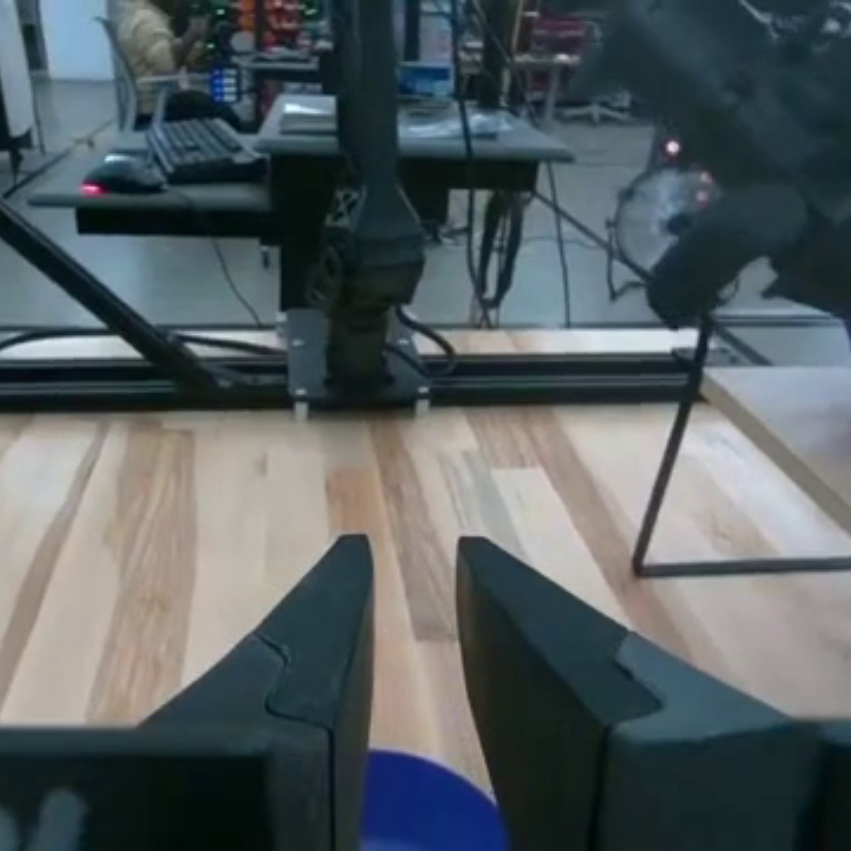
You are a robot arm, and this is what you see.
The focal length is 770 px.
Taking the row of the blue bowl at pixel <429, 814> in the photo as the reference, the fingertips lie above it.
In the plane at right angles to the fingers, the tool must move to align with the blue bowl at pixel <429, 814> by 3 cm right and 21 cm down.
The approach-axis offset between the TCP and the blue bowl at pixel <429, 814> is 15 cm.
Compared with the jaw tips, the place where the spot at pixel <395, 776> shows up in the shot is lower.
